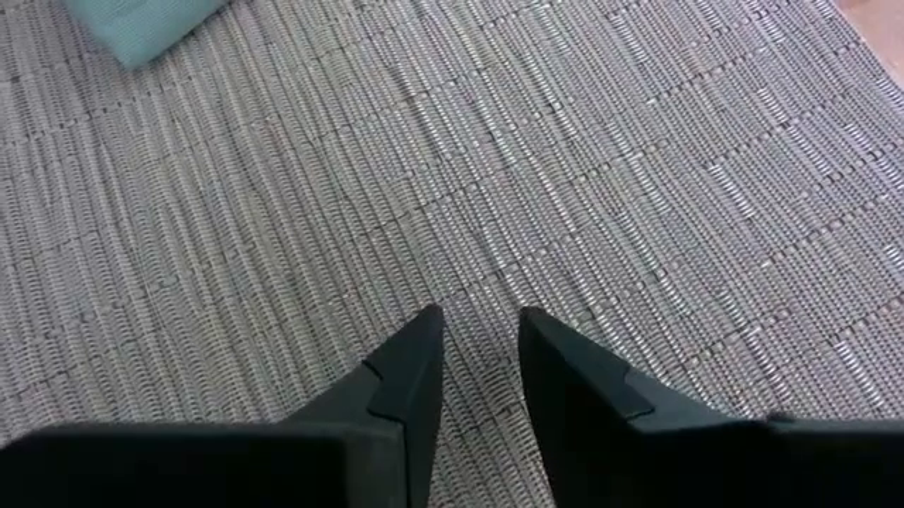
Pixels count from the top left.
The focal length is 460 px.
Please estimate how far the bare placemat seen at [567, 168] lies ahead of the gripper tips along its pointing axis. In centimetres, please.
3.2 centimetres
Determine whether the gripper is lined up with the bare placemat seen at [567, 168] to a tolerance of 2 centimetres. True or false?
False
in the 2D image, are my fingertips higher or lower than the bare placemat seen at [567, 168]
Lower
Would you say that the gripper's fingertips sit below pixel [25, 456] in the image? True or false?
False
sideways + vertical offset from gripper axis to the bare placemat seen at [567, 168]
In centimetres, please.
Right: 2.1 centimetres / up: 3.4 centimetres
